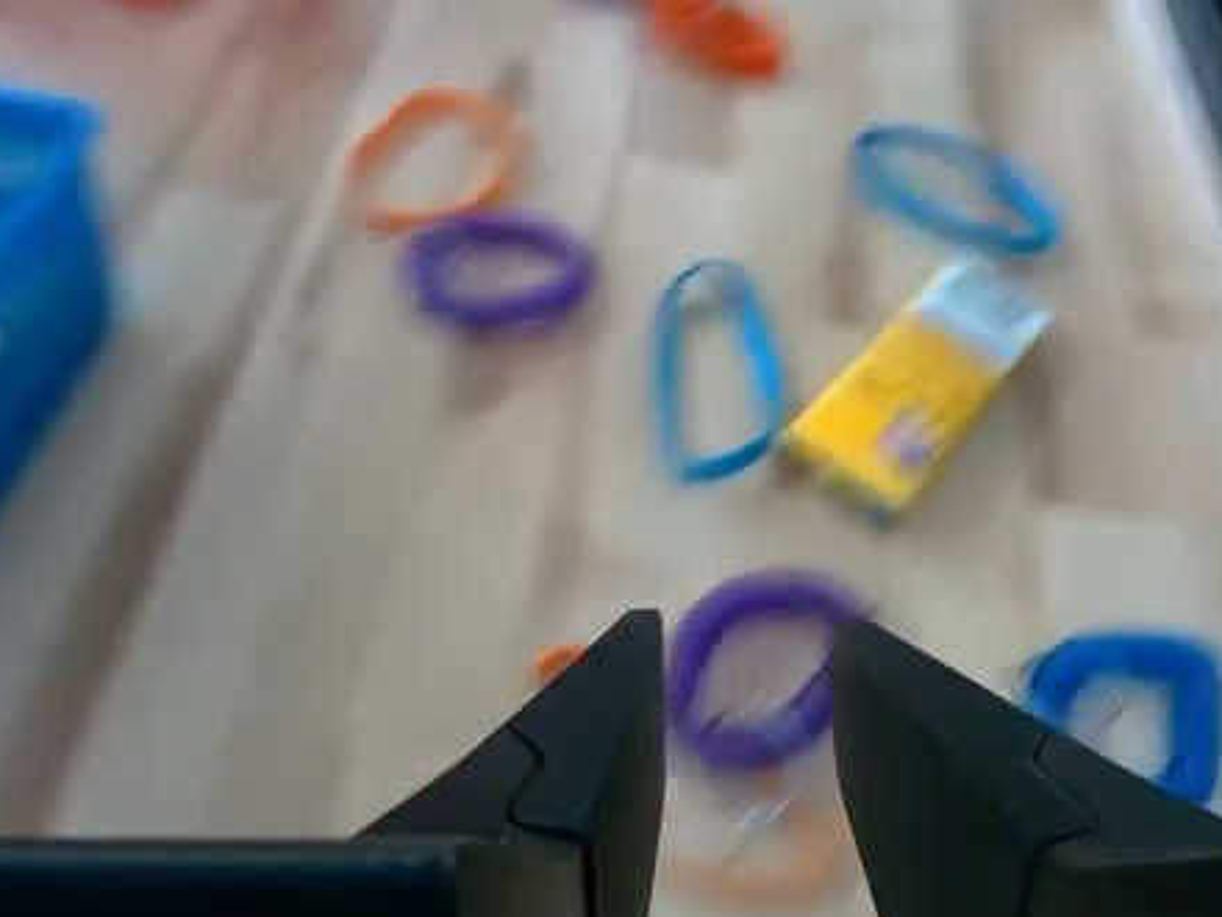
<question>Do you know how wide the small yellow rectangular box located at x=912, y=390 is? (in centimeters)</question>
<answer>roughly 3.7 cm</answer>
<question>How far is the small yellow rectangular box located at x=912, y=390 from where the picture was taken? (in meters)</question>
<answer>roughly 0.247 m</answer>
